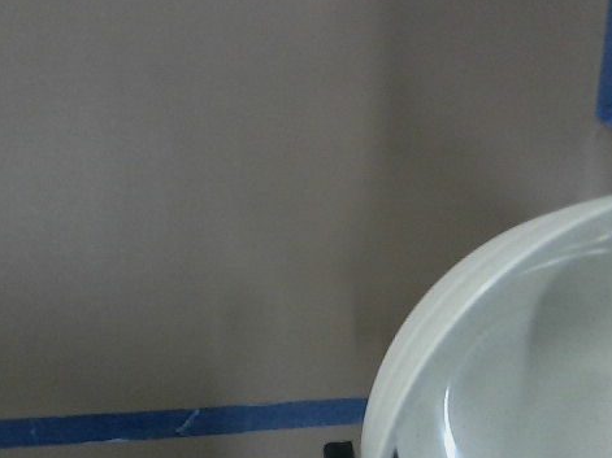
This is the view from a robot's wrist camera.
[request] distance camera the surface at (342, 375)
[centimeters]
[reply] 20.2
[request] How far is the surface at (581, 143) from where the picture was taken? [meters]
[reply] 0.201
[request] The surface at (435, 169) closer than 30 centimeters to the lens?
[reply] yes
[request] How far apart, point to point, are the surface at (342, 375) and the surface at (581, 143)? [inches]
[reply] 4.4
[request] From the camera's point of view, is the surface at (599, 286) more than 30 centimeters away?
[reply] no
